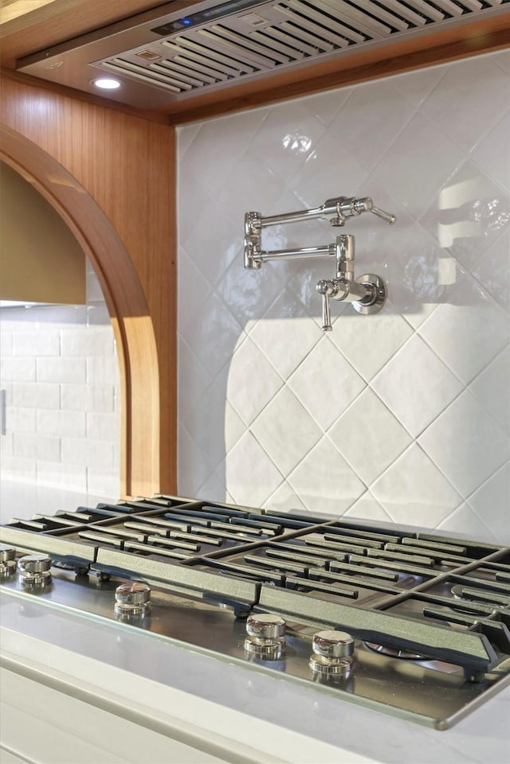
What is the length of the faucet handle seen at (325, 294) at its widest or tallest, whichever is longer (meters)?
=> 0.1 m
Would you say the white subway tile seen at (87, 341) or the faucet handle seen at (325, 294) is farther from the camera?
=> the white subway tile
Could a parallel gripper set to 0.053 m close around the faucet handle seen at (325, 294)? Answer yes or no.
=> yes
